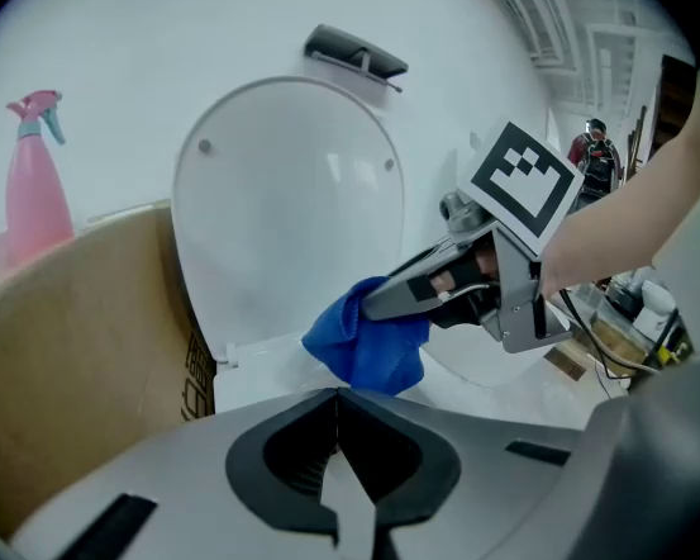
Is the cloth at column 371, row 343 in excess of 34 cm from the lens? no
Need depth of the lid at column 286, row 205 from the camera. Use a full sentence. The camera sees the lid at column 286, row 205 at a depth of 25.0 cm.
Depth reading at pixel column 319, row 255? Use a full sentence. The camera's distance to pixel column 319, row 255 comes out to 30.1 cm.
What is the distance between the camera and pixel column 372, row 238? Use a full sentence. The distance between the lens and pixel column 372, row 238 is 34.0 cm.
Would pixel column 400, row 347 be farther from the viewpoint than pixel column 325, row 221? no
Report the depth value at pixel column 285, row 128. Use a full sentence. Relative to the camera, pixel column 285, row 128 sits at a depth of 21.2 cm.
